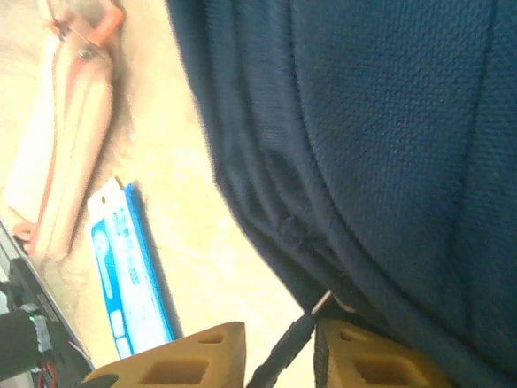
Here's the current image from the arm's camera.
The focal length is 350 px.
Which side edge of the frame is the blue-white booklet at 132,266 farthest from: left or right?
A) left
B) right
B)
If you faced the camera, which of your ears, left or right, would be farther from the pink pencil case at 74,133?
A) left
B) right
A)
Which direction, right or left, do you sweep the blue-white booklet at 132,266 to get it farther from the gripper, as the camera sees it?
A) left
B) right
A)
Would the pink pencil case at 74,133 be cut away before the middle if you cropped the photo bit by bit from its left side?
A) no
B) yes
B)
